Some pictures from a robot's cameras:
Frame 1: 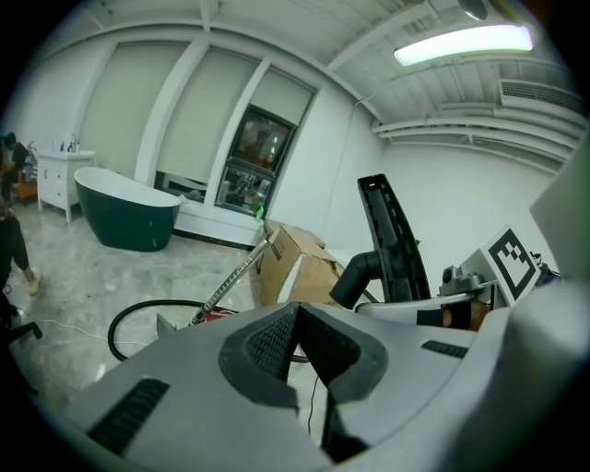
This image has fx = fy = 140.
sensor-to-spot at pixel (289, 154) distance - 1.7 meters
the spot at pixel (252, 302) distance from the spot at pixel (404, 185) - 2.4 meters
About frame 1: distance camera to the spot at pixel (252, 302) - 1.1 meters
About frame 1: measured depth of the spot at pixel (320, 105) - 1.5 meters
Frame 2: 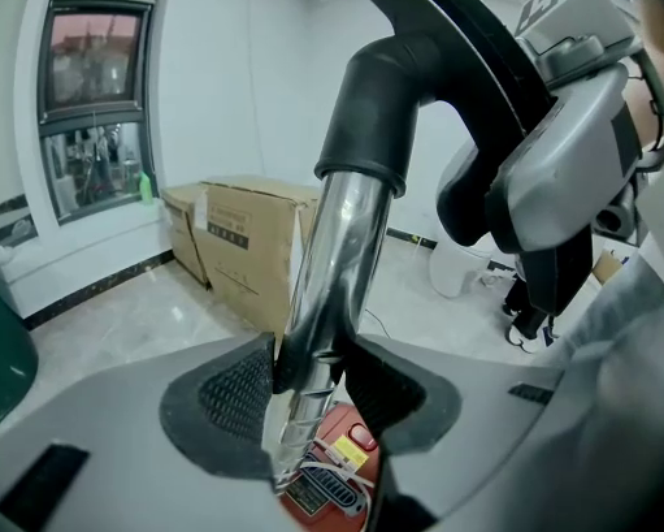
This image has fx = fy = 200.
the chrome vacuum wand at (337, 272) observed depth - 0.1 meters
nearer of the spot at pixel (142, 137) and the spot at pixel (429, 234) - the spot at pixel (142, 137)
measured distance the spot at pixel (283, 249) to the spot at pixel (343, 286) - 0.5 meters
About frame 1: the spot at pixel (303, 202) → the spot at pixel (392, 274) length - 1.8 meters
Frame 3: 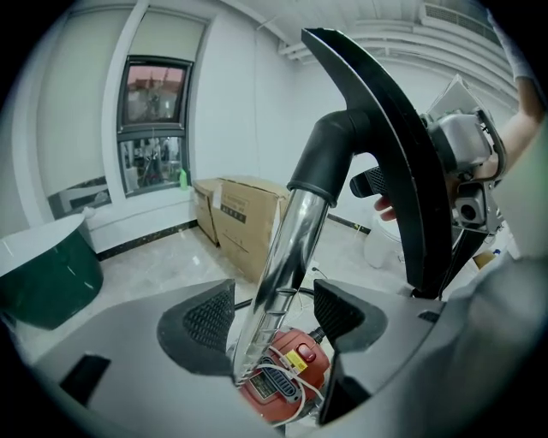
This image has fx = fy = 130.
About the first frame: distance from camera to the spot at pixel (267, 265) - 1.2 meters
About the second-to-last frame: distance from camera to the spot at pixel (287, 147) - 1.7 meters
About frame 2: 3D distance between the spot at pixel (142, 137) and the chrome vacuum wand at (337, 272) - 1.7 meters
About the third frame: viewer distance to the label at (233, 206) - 0.7 meters
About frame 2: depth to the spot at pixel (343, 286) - 0.1 meters
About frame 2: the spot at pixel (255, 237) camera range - 0.6 meters
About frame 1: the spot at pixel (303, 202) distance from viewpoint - 1.9 meters
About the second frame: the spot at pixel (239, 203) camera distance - 0.6 meters
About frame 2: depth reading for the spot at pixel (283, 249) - 0.5 meters
